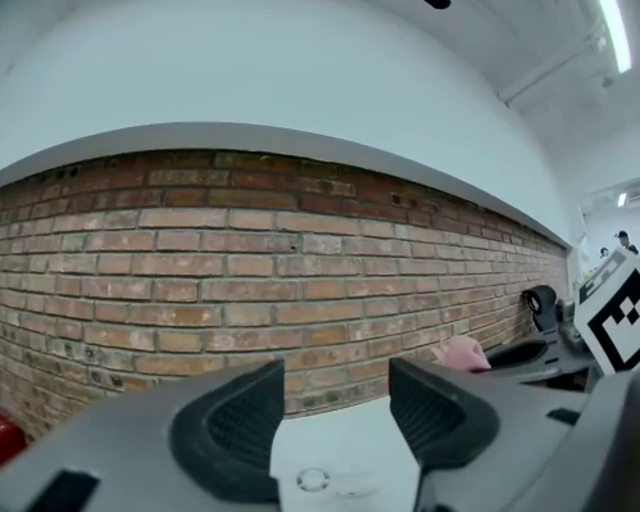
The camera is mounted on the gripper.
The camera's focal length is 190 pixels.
please estimate depth for the spot at pixel [189, 203]
Options: 0.090 meters | 0.042 meters | 0.427 meters | 0.196 meters
Answer: 0.427 meters
Estimate how far from the lens the spot at pixel [317, 443] is.
Options: 0.534 meters | 0.301 meters | 0.949 meters
Answer: 0.301 meters
Need to know the nearer one: the spot at pixel [376, 267] or the spot at pixel [212, 306].
Options: the spot at pixel [212, 306] | the spot at pixel [376, 267]
Answer: the spot at pixel [212, 306]
depth check: the spot at pixel [228, 324] vs the spot at pixel [355, 298], which is farther
Options: the spot at pixel [228, 324] | the spot at pixel [355, 298]
Answer: the spot at pixel [355, 298]
From this vantage point, how far off is the spot at pixel [199, 113]?
Options: 0.494 meters | 0.329 meters
Answer: 0.329 meters
what's the real distance the spot at pixel [189, 203] to the spot at pixel [212, 306]
Options: 0.256 meters | 0.543 meters
Answer: 0.256 meters
